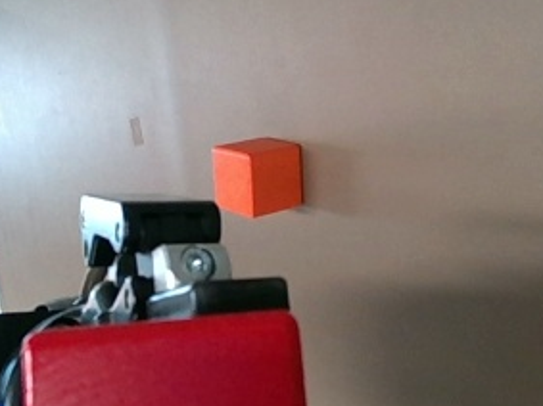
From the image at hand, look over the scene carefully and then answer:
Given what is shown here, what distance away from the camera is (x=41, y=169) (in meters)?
1.042

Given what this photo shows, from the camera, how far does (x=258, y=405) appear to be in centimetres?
14.0

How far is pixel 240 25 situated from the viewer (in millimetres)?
599

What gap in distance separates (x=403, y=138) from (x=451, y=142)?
4.0cm

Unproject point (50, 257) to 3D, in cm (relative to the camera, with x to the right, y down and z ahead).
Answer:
(-32.3, 8.0, 108.7)

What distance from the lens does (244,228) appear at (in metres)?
0.655

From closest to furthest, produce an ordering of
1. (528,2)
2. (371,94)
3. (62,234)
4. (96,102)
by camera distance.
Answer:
(528,2) → (371,94) → (96,102) → (62,234)

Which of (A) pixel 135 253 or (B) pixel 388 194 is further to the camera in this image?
(B) pixel 388 194

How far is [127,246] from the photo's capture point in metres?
0.216

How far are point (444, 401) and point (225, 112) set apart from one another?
0.979ft

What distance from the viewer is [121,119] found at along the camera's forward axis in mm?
805

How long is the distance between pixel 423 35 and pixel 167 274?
0.302 meters

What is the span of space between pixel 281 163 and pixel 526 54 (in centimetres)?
21.3

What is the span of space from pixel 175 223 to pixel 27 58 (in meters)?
0.862

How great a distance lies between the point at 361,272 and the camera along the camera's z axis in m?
0.539

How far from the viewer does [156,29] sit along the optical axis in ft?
2.315

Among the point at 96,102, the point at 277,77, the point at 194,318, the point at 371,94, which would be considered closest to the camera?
the point at 194,318

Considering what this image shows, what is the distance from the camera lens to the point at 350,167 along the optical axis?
1.732 ft

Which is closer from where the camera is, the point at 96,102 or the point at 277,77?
the point at 277,77

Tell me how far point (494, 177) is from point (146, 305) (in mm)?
275

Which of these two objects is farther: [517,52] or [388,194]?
[388,194]

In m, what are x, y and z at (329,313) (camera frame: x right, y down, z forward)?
(0.045, 0.086, 0.580)

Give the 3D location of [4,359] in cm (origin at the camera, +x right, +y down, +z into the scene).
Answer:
(-9.6, 5.6, 26.7)
